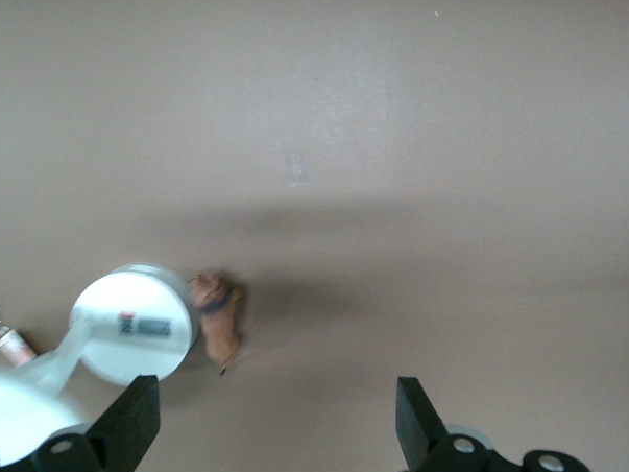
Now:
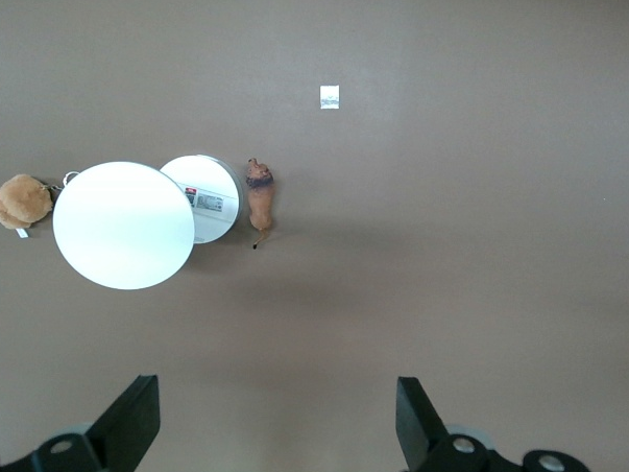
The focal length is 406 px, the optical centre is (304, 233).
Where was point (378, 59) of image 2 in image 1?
[354, 112]
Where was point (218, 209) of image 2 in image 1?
[165, 335]
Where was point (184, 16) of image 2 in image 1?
[90, 89]
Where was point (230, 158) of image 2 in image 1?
[175, 262]
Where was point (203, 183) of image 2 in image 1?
[141, 305]
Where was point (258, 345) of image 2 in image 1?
out of view
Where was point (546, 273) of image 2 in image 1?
[615, 360]
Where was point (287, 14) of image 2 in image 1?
[225, 69]
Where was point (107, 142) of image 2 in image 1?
[17, 260]
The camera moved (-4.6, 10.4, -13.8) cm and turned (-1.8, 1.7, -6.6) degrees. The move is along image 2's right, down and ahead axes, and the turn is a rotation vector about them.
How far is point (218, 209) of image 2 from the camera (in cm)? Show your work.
Match in image 1: (165, 335)
Lens distortion: small
Corrected for the turn = (165, 335) rotated by (1.8, -1.7, 6.6) degrees = (142, 305)
Parallax in y = 305 - 209 = 96 px
Pixels from centre = 305 - 233 = 72 px
Depth = (focal length * move down - pixels from centre * move ahead) / parallax = (406 * 10.4 - 72 * (-13.8)) / 96 = (4222.4 - (-993.6)) / 96 = 5216 / 96 = 54.3 cm
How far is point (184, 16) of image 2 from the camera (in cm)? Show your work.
Match in image 1: (90, 89)
Lens distortion: small
Corrected for the turn = (90, 89) rotated by (1.8, -1.7, 6.6) degrees = (91, 47)
Parallax in x = 91 - 184 = -93 px
Pixels from centre = 91 - 304 = -213 px
Depth = (focal length * move right - pixels from centre * move ahead) / parallax = (406 * (-4.6) - (-213) * (-13.8)) / (-93) = (-1867.6 - 2939.4) / (-93) = -4807 / (-93) = 51.7 cm
